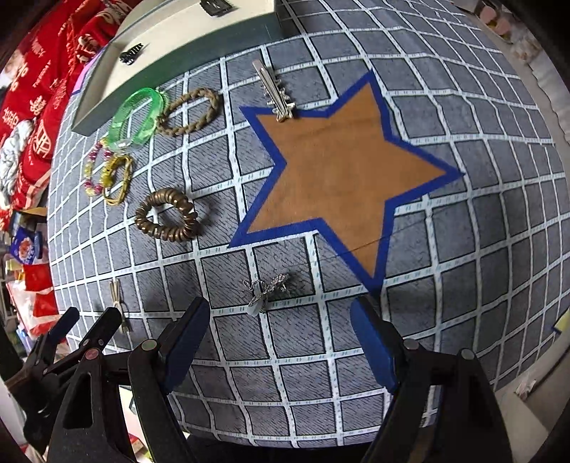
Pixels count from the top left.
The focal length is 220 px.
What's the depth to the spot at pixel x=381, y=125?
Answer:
I'd say 11.9 cm.
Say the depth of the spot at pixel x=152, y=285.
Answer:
Approximately 16.1 cm.
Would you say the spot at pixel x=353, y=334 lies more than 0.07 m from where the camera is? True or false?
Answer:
true
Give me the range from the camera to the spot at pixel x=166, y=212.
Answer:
Depth: 15.6 cm.
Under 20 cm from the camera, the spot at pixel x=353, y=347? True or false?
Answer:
true
